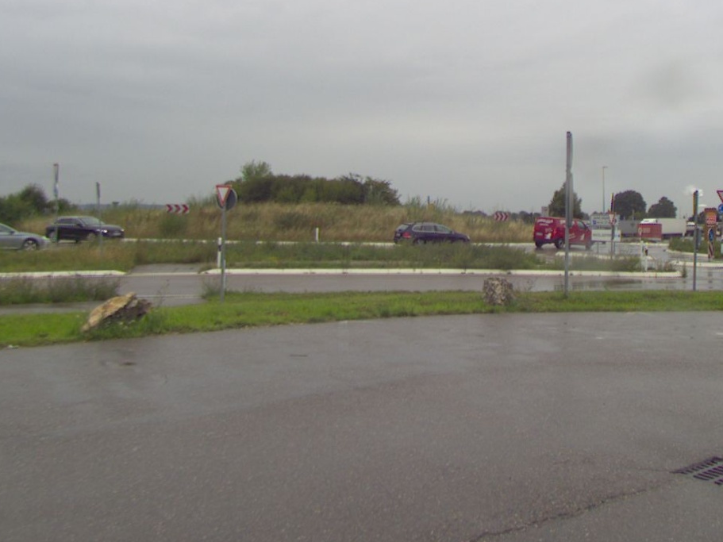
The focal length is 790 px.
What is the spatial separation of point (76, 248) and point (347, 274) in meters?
12.5

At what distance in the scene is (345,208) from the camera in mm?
58384

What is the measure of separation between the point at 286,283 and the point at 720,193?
30.3 m

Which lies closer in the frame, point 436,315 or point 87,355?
point 87,355

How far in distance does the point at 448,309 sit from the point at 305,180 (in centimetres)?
5447

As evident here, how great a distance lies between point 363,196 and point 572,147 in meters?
54.5

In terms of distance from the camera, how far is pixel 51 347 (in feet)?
28.4

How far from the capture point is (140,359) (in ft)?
31.8

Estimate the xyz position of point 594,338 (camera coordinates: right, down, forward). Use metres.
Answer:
(2.78, 0.77, 9.23)

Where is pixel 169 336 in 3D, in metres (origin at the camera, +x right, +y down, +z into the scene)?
(-2.20, 0.71, 9.45)

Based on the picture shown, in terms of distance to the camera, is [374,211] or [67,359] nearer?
[67,359]

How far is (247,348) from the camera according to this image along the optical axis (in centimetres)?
852

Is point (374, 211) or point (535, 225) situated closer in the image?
point (535, 225)

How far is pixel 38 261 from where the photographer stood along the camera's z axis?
2967 centimetres

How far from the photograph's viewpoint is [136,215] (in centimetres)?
5132

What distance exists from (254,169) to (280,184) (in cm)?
932

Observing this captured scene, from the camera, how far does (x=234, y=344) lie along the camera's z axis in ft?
28.6

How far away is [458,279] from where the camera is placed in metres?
27.8

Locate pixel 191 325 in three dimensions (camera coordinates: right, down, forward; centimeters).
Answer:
(-206, 64, 999)

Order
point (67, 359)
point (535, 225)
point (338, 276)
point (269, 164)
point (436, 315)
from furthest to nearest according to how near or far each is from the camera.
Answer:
point (269, 164)
point (535, 225)
point (338, 276)
point (436, 315)
point (67, 359)

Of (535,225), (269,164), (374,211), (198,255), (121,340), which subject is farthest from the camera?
(269,164)

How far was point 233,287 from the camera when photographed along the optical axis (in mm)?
23887

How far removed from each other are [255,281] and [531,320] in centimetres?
1767
